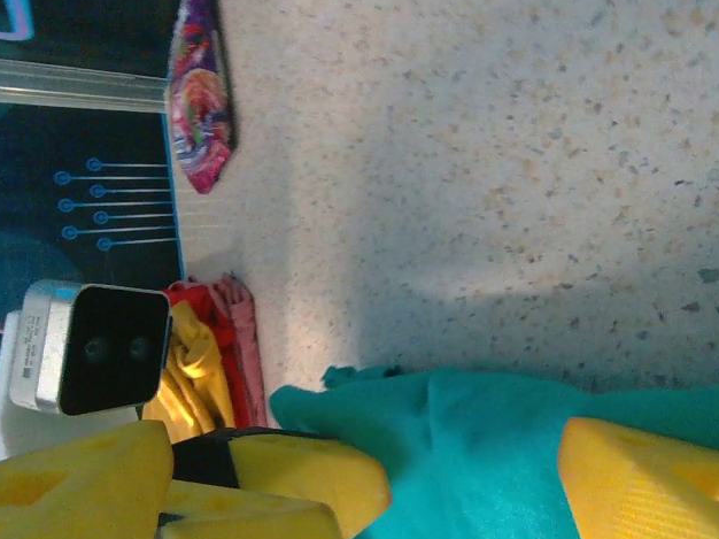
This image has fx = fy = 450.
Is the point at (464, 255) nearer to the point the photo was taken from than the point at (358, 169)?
yes
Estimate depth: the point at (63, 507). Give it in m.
0.061m
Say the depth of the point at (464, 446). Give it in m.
0.137m
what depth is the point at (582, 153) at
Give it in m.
0.130m
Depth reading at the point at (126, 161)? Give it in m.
0.642m
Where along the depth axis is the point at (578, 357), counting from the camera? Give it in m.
0.137m
